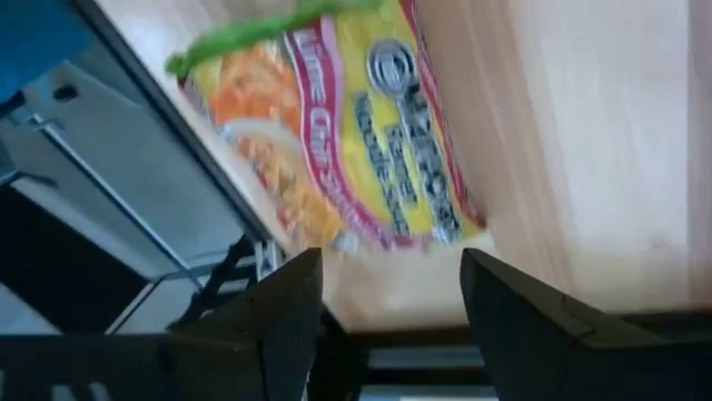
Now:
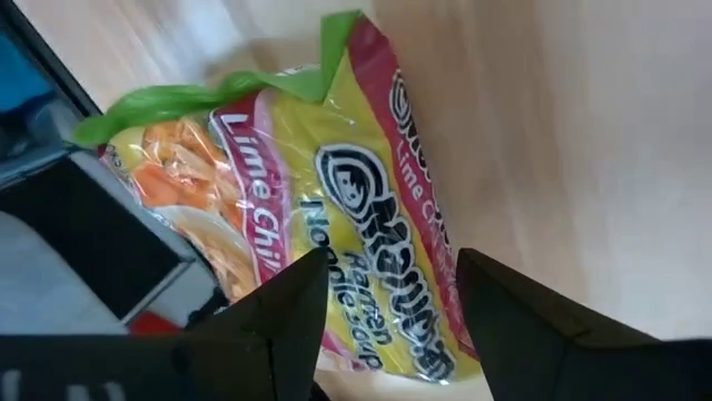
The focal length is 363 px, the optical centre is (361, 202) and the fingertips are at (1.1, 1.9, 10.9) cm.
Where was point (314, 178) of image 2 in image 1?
[364, 75]
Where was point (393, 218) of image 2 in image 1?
[419, 93]
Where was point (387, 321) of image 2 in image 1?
[413, 184]
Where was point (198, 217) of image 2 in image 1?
[261, 129]
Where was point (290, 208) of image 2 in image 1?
[342, 104]
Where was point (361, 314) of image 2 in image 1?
[395, 183]
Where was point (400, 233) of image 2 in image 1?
[423, 102]
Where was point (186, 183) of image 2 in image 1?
[254, 98]
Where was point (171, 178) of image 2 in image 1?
[243, 96]
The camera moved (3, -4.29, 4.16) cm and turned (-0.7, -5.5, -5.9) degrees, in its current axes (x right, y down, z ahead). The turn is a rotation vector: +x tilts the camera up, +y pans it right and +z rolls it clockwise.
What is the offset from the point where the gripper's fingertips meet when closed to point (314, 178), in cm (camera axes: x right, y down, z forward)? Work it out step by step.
Same point in image 1: (364, 75)
Lens distortion: small
Corrected for the turn = (364, 75) rotated by (0.7, 5.5, 5.9) degrees = (412, 72)
Parallax in y = 72 − 178 = -106 px
Pixels from centre = 72 − 202 = -130 px
Depth = (focal length × move down − pixels from centre × move ahead) / parallax = (363 × (-4.29) − (-130) × 4.16) / (-106) = (-1557.27 − (-540.8)) / (-106) = -1016.47 / (-106) = 9.6 cm
Right of the camera = (x − centre x) × depth / focal length = (314 − 361) × 9.6 / 363 = -1.2 cm
Down from the camera = (y − centre y) × depth / focal length = (178 − 202) × 9.6 / 363 = -0.6 cm
Offset = (right, down, depth) − fingertips = (-1.2, -0.6, 9.6) − (1.1, 1.9, 10.9) = (-2.3, -2.5, -1.3) cm
If I closed now, would that point be between the fingertips? no
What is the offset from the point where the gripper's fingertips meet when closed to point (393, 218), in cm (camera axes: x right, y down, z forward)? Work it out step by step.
Same point in image 1: (419, 93)
Lens distortion: small
Corrected for the turn = (419, 93) rotated by (0.7, 5.5, 5.9) degrees = (467, 94)
Parallax in y = 94 − 218 = -124 px
Pixels from centre = 94 − 202 = -108 px
Depth = (focal length × move down − pixels from centre × move ahead) / parallax = (363 × (-4.29) − (-108) × 4.16) / (-124) = (-1557.27 − (-449.28)) / (-124) = -1107.99 / (-124) = 8.9 cm
Right of the camera = (x − centre x) × depth / focal length = (393 − 361) × 8.9 / 363 = 0.8 cm
Down from the camera = (y − centre y) × depth / focal length = (218 − 202) × 8.9 / 363 = 0.4 cm
Offset = (right, down, depth) − fingertips = (0.8, 0.4, 8.9) − (1.1, 1.9, 10.9) = (-0.3, -1.5, -2.0) cm
If I closed now, would that point be between the fingertips? no
